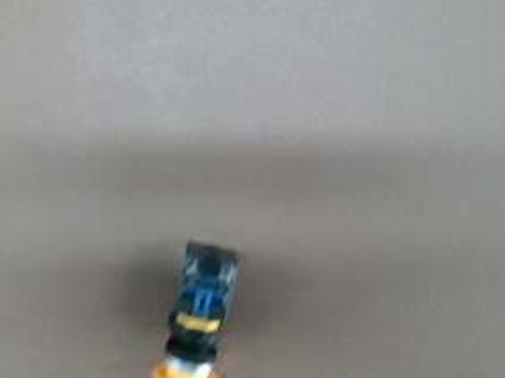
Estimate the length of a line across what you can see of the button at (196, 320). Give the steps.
Actual size ≈ 2.9 cm
Edges: (170, 316), (222, 325)
Size in the image = sqrt((222 - 170)^2 + (325 - 316)^2) = 53 px
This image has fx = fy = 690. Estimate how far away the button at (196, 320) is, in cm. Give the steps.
Depth = focal length * actual size / size in the image = 690 * 2.9 / 53 = 37.8 cm
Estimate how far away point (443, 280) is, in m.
0.396
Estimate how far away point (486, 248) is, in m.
0.392
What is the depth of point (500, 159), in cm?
38.7
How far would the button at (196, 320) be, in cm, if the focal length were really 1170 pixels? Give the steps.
Depth = focal length * actual size / size in the image = 1170 * 2.9 / 53 = 64.0 cm
